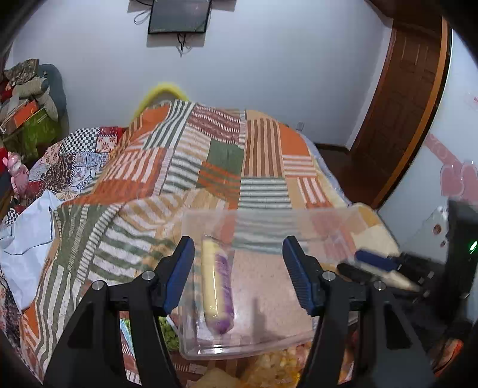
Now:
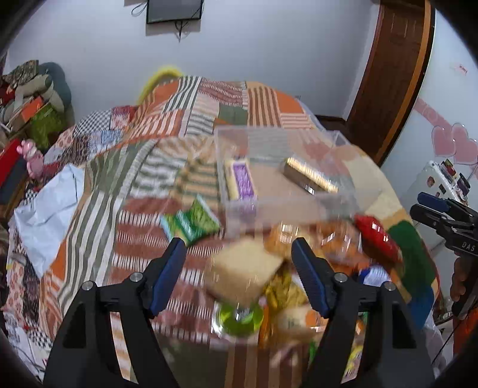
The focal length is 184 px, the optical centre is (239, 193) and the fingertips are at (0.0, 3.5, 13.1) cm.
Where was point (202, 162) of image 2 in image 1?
[172, 244]
